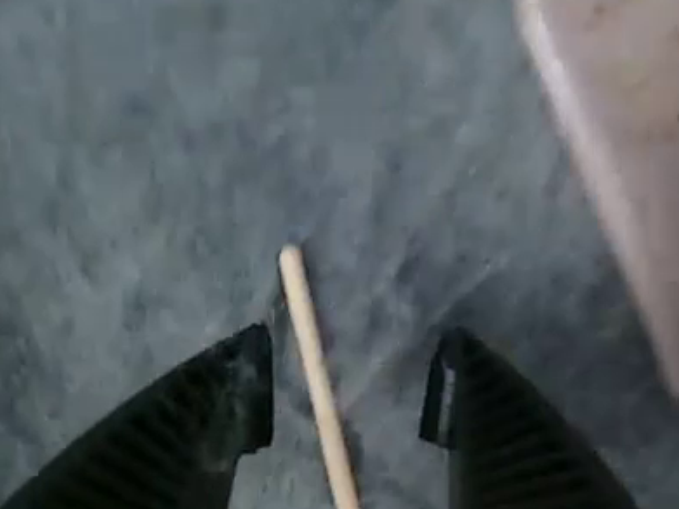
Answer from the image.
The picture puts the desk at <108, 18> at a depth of 9 in.
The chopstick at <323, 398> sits 9 in from the camera.
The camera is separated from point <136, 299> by 8 in.
